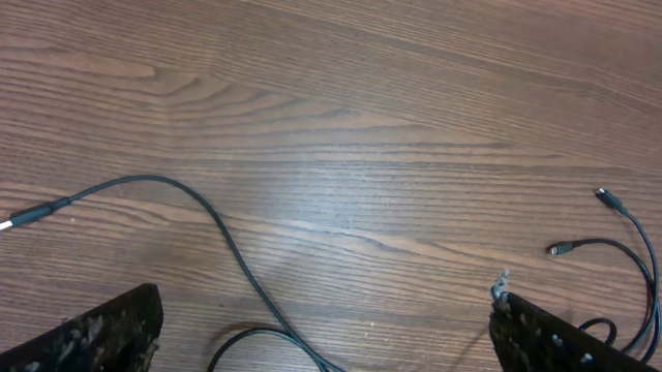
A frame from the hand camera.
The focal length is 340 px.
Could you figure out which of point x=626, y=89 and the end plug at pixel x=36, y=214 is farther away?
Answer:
point x=626, y=89
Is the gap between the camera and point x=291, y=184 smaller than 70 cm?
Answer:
yep
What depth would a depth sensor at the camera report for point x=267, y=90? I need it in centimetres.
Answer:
32.6 cm
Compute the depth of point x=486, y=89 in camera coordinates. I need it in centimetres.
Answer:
38.0 cm
